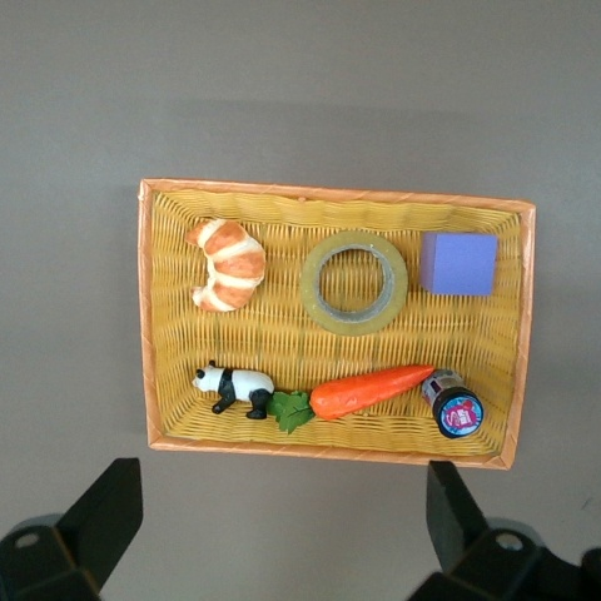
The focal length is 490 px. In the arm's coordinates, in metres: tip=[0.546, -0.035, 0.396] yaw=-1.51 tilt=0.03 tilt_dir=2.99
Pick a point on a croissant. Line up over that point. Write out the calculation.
Croissant: at (237, 256)
Where the gripper would land: (308, 319)
Offset right in the picture ≈ -0.071 m
Offset up in the picture ≈ 0.073 m
Picture right, in the arm's axes = (cos(yaw), sin(yaw)) = (cos(-1.51), sin(-1.51)) = (0.061, -0.998)
Picture up, in the arm's axes = (-sin(yaw), cos(yaw)) = (0.998, 0.061)
Move = offset right × picture right + offset up × picture up = -0.071 × (0.061, -0.998) + 0.073 × (0.998, 0.061) = (0.069, 0.075) m
Target = tip + move = (0.546, -0.035) + (0.069, 0.075) = (0.615, 0.040) m
Length of the move = √(0.069² + 0.075²) = 0.102 m
Lined up already (within 0.02 m)? 0.102 ≥ 0.02, so no
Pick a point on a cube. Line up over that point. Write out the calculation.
Cube: at (458, 262)
Where the gripper would land: (308, 319)
Offset right in the picture ≈ 0.152 m
Offset up in the picture ≈ 0.065 m
Picture right, in the arm's axes = (cos(yaw), sin(yaw)) = (cos(-1.51), sin(-1.51)) = (0.061, -0.998)
Picture up, in the arm's axes = (-sin(yaw), cos(yaw)) = (0.998, 0.061)
Move = offset right × picture right + offset up × picture up = 0.152 × (0.061, -0.998) + 0.065 × (0.998, 0.061) = (0.074, -0.148) m
Target = tip + move = (0.546, -0.035) + (0.074, -0.148) = (0.620, -0.183) m
Length of the move = √(0.074² + (-0.148)²) = 0.165 m
Lined up already (within 0.02 m)? 0.165 ≥ 0.02, so no
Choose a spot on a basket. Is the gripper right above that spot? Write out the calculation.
Basket: at (470, 334)
Where the gripper would land: (308, 319)
Offset right in the picture ≈ 0.185 m
Offset up in the picture ≈ -0.021 m
Picture right, in the arm's axes = (cos(yaw), sin(yaw)) = (cos(-1.51), sin(-1.51)) = (0.061, -0.998)
Picture up, in the arm's axes = (-sin(yaw), cos(yaw)) = (0.998, 0.061)
Move = offset right × picture right + offset up × picture up = 0.185 × (0.061, -0.998) + (-0.021) × (0.998, 0.061) = (-0.010, -0.186) m
Target = tip + move = (0.546, -0.035) + (-0.010, -0.186) = (0.536, -0.221) m
Length of the move = √((-0.010)² + (-0.186)²) = 0.186 m
Lined up (within 0.02 m)? 0.186 ≥ 0.02, so no
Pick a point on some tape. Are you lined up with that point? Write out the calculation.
Tape: at (369, 319)
Where the gripper would land: (308, 319)
Offset right in the picture ≈ 0.065 m
Offset up in the picture ≈ 0.005 m
Picture right, in the arm's axes = (cos(yaw), sin(yaw)) = (cos(-1.51), sin(-1.51)) = (0.061, -0.998)
Picture up, in the arm's axes = (-sin(yaw), cos(yaw)) = (0.998, 0.061)
Move = offset right × picture right + offset up × picture up = 0.065 × (0.061, -0.998) + 0.005 × (0.998, 0.061) = (0.009, -0.065) m
Target = tip + move = (0.546, -0.035) + (0.009, -0.065) = (0.555, -0.100) m
Length of the move = √(0.009² + (-0.065)²) = 0.066 m
Lined up (within 0.02 m)? 0.066 ≥ 0.02, so no
